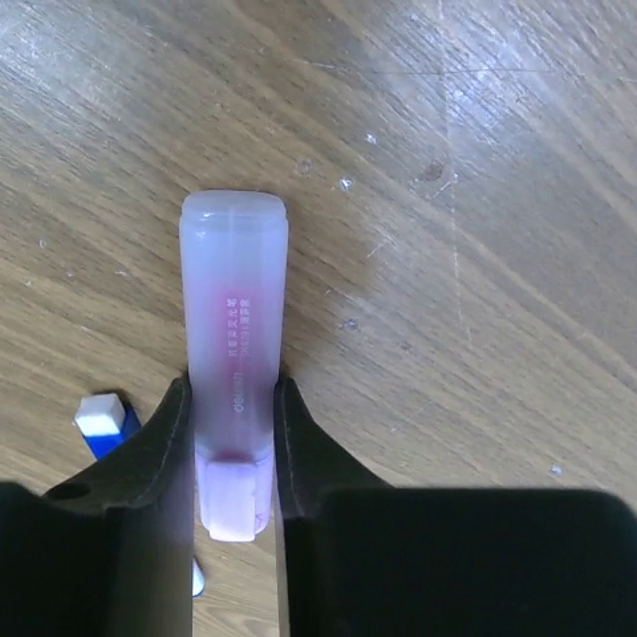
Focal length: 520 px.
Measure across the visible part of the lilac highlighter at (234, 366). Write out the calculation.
Actual size ≈ 2.2 cm
Edge pixels: (189, 366), (278, 366)
Size in the image = 278 - 189 = 89 px
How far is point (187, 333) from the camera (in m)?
0.129
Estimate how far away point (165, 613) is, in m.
0.091
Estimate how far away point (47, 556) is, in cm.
4.7
